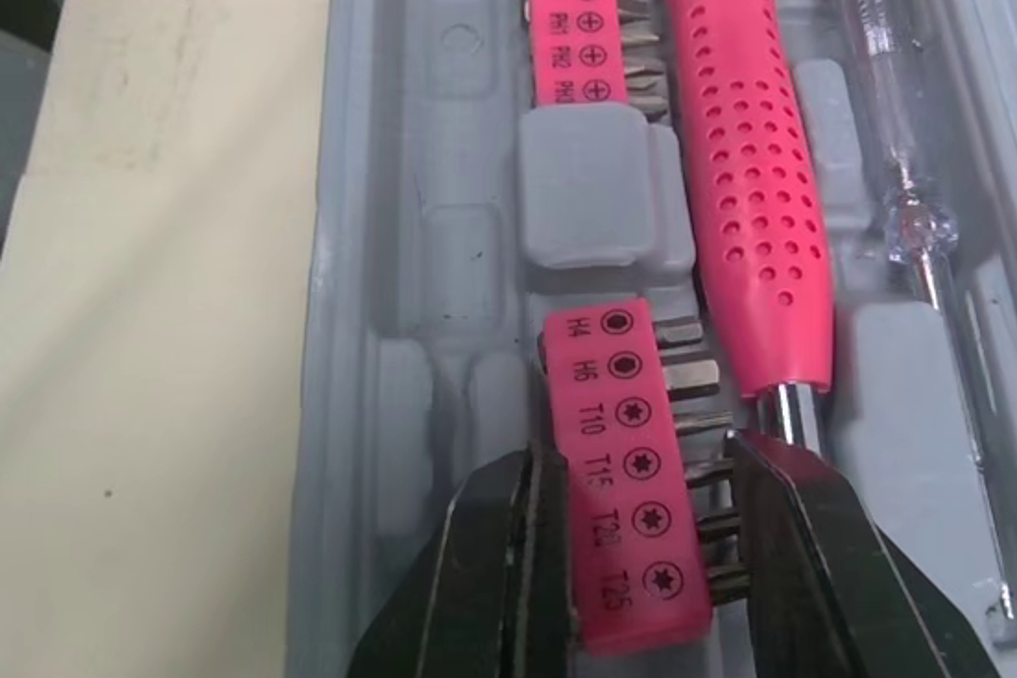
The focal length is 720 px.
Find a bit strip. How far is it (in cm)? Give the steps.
Location: (617, 396)
Endpoints: (590, 305), (651, 647)
Apparent size = √((651 − 590)² + (647 − 305)²) = 347 px
Actual size ≈ 4.7 cm
Depth = focal length × actual size / apparent size = 720 × 4.7 / 347 = 9.8 cm
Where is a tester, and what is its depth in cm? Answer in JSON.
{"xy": [914, 215], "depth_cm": 12.6}
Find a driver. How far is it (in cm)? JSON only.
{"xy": [741, 159], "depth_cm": 12.0}
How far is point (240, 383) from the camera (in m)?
0.125
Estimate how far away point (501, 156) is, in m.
0.133
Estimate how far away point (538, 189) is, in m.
0.118
